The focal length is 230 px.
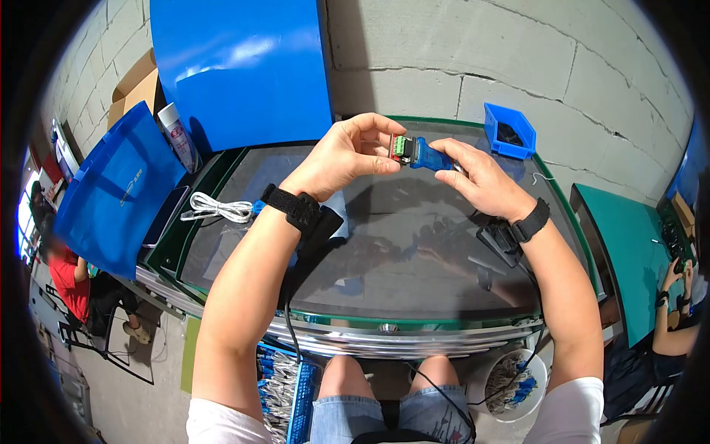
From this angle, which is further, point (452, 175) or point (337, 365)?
point (337, 365)

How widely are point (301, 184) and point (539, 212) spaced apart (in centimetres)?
26.0

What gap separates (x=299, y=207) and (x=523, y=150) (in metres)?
0.45

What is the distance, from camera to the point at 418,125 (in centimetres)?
50.0

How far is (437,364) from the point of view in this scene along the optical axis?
1.619ft

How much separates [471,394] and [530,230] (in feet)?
2.74

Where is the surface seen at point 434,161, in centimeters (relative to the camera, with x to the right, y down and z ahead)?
(8.1, -7.5, 25.7)

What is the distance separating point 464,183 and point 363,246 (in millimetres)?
149

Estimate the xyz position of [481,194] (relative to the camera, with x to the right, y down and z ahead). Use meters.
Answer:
(0.128, -0.034, 0.232)

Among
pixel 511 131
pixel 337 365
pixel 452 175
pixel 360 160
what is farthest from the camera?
pixel 337 365

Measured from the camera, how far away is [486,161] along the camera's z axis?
22.5 centimetres

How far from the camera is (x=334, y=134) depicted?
22.2 centimetres

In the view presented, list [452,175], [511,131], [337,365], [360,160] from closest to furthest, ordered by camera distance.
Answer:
[360,160] → [452,175] → [511,131] → [337,365]

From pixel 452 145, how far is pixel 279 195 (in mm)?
197

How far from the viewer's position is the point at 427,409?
1.301ft

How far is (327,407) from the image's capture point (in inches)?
16.17

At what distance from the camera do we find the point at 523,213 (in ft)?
0.69

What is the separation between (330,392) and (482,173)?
1.837 ft

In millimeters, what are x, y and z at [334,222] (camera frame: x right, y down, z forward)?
(-41, -2, 282)

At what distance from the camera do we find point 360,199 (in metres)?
0.36

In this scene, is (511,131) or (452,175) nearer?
(452,175)

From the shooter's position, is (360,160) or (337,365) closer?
(360,160)

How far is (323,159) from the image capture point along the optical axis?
21.7 centimetres
